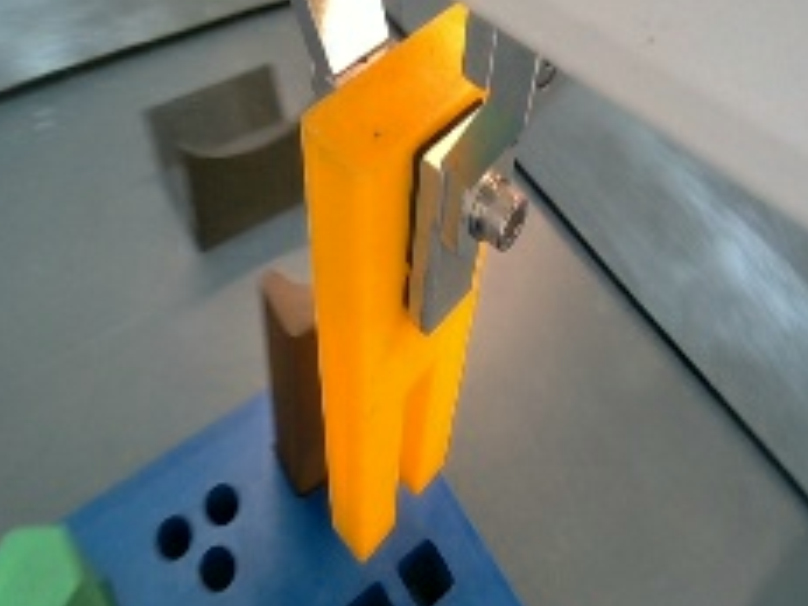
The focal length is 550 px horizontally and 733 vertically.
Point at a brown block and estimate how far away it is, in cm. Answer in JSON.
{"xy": [288, 306], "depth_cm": 22.0}
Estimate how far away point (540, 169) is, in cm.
49.2
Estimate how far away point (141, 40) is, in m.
0.545
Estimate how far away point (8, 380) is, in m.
0.372
